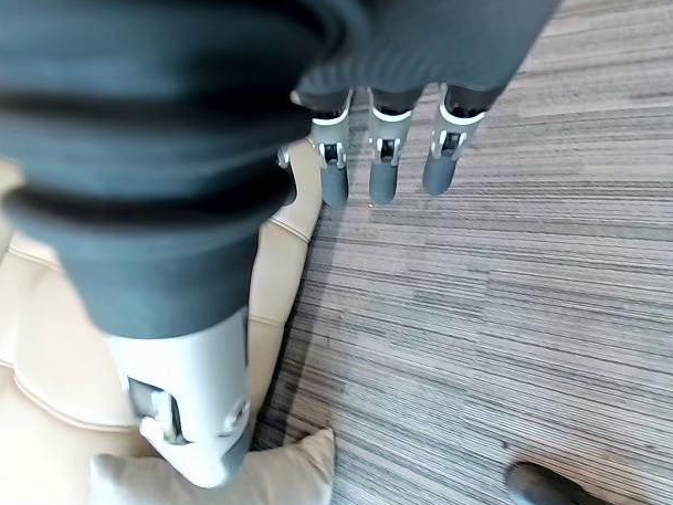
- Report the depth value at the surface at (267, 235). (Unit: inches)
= 27.1
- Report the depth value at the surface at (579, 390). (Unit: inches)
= 22.6
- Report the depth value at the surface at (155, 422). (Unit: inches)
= 2.8
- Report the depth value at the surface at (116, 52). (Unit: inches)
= 1.6
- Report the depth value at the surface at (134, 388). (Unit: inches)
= 2.6
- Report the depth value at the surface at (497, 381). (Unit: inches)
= 24.7
